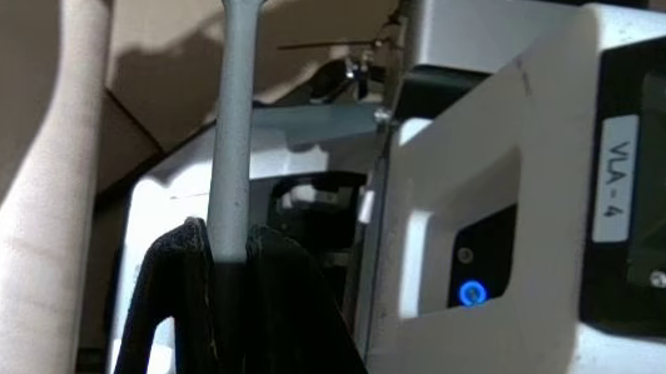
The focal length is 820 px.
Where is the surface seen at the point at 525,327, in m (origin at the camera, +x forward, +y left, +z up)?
(0.313, -0.068, -0.052)

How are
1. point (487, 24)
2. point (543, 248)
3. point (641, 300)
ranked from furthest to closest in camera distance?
point (487, 24) > point (543, 248) > point (641, 300)

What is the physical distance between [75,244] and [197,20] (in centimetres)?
87.6

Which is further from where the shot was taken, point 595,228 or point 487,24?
point 487,24

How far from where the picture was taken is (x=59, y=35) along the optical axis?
1.114ft

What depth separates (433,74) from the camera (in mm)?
529

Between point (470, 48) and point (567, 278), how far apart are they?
10.72 inches

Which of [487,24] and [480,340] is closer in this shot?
[480,340]

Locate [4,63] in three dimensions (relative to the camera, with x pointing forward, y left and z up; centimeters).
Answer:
(32.9, 13.7, 5.3)

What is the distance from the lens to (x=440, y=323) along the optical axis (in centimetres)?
40.8

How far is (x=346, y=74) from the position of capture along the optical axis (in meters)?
0.669

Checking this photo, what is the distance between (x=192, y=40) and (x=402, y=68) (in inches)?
26.72

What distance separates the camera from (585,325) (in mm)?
276

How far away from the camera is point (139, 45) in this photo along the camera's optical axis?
113.4cm

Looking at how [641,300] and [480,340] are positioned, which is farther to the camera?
[480,340]

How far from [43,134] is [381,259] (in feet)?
0.828

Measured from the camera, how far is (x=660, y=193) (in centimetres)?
26.4

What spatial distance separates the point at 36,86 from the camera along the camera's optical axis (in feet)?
1.087

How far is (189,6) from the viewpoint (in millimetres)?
1165

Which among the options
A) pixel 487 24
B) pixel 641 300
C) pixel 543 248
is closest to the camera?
pixel 641 300

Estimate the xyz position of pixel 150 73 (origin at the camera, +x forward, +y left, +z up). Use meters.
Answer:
(1.132, 0.254, 0.159)

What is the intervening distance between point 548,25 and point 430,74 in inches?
3.20

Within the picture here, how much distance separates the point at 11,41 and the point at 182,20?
848 mm
